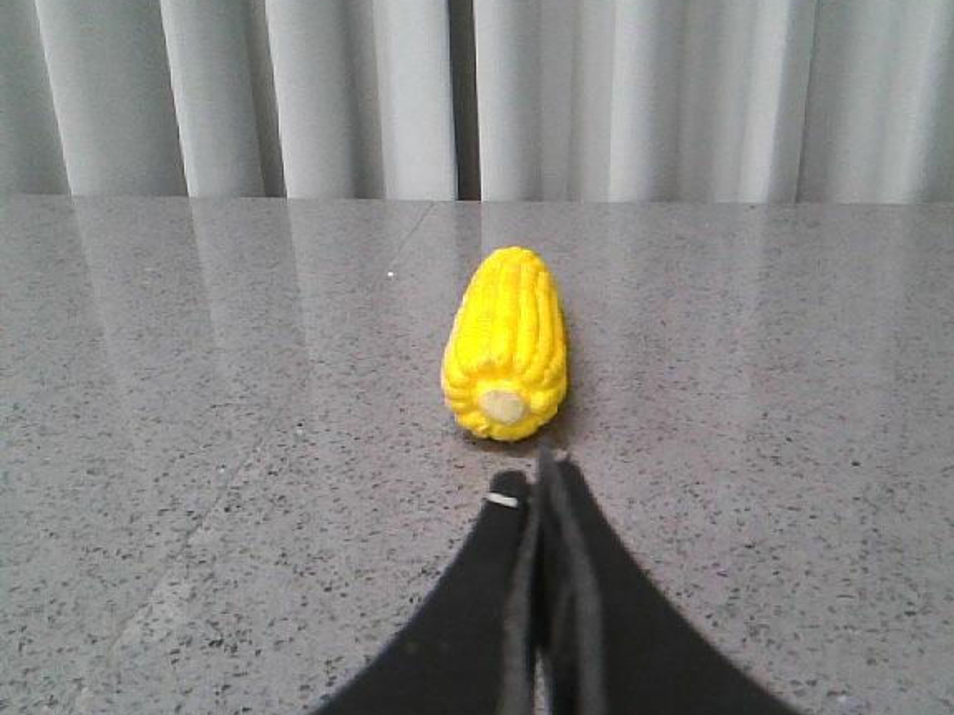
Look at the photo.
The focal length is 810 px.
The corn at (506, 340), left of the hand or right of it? left
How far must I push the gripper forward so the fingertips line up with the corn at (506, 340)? 19.5 centimetres
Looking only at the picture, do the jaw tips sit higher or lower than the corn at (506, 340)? lower
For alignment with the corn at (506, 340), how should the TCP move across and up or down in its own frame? 1.2 centimetres to the left, 5.3 centimetres down
